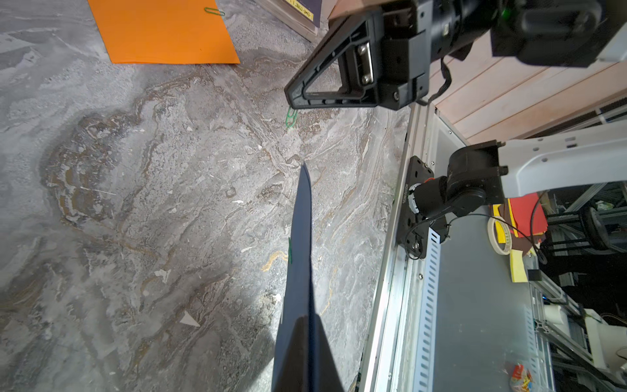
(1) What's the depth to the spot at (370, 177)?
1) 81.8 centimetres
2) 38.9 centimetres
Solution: 2
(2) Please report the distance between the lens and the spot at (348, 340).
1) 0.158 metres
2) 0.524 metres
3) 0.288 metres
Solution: 3
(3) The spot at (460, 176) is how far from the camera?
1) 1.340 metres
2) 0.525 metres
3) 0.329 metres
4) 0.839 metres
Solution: 3
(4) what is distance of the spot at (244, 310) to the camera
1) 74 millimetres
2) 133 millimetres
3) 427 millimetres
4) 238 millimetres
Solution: 4
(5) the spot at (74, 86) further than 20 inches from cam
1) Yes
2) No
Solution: 2
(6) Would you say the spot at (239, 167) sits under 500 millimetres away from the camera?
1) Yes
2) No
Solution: 1
